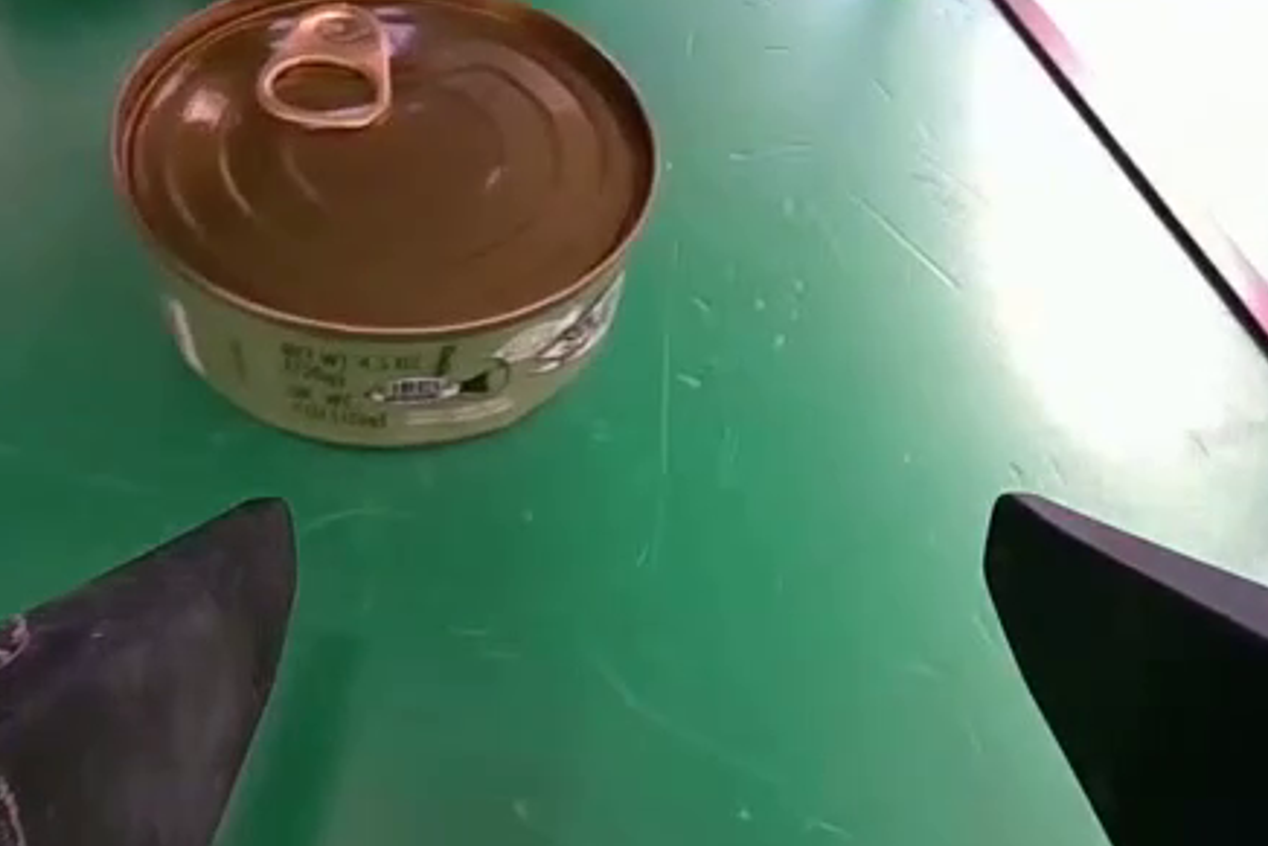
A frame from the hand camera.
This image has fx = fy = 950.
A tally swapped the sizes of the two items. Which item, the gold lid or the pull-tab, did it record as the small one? the gold lid
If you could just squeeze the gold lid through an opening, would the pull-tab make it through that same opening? yes
